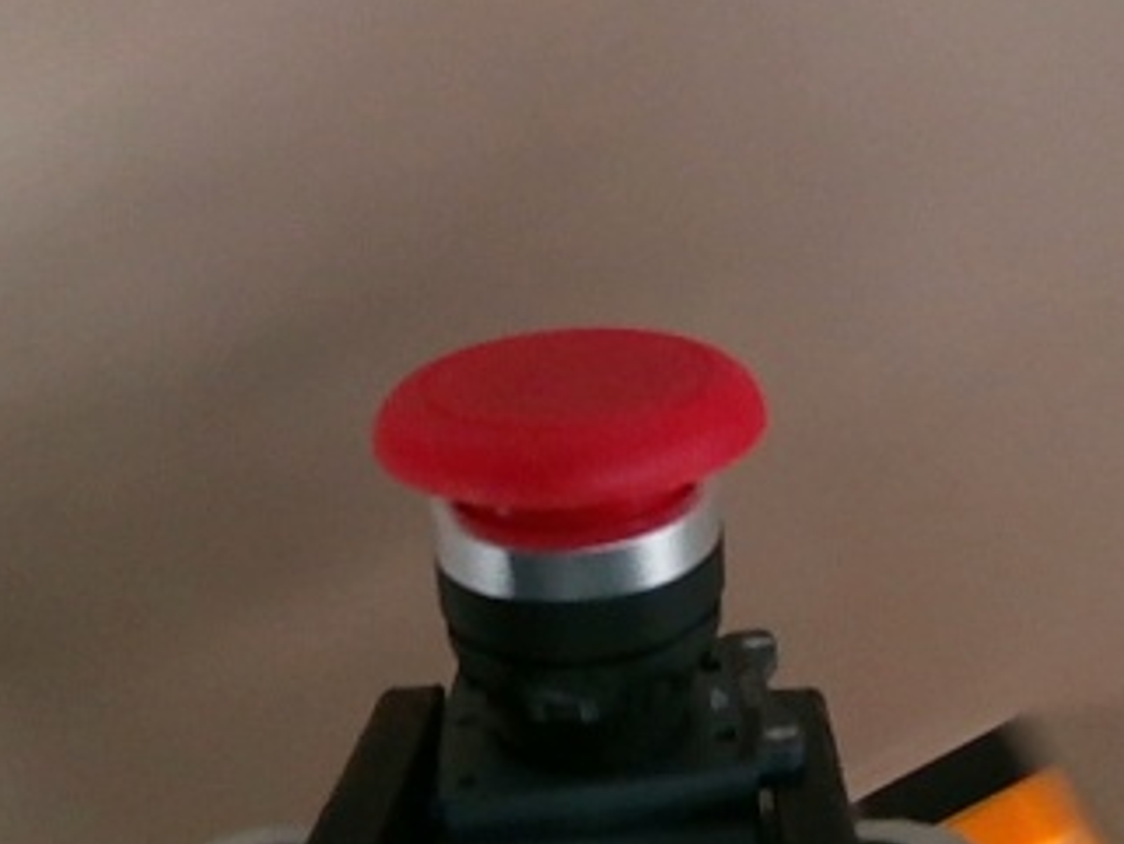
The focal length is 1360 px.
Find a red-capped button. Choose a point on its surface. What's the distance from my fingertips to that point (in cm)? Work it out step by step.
Where the fingertips would meet: at (601, 758), depth ≈ 16.4 cm
Red-capped button: at (569, 436), depth ≈ 12.3 cm
Forward = object depth − fingertip depth = 12.3 − 16.4 = -4.1 cm
Right of the fingertips ≈ 0.0 cm
Down from the fingertips ≈ -4.4 cm
Distance = √(forward² + right² + down²) = √((-4.1)² + 0.0² + (-4.4)²) = 6.0 cm
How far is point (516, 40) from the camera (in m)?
0.413
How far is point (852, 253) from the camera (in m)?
0.431
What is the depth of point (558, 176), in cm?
42.5
